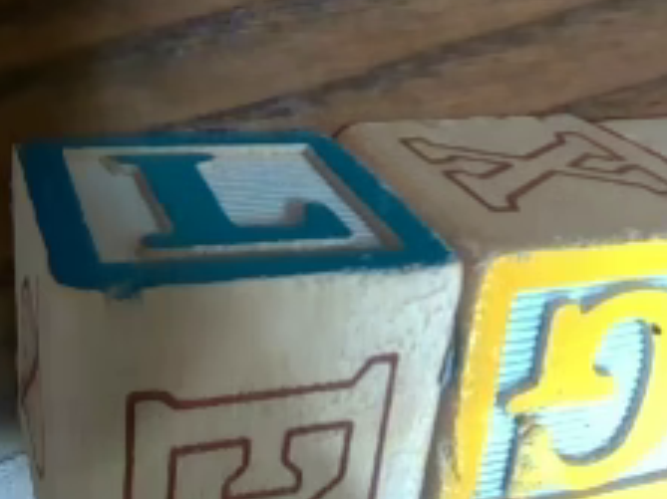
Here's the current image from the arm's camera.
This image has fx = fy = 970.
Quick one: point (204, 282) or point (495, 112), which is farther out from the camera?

Between point (495, 112) and point (204, 282), the one lying at greater depth is point (495, 112).

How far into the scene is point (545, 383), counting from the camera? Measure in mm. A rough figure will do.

The photo places point (545, 383) at a depth of 80 millimeters.

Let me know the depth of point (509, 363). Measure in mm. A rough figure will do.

The distance from the camera to point (509, 363) is 77 millimeters.

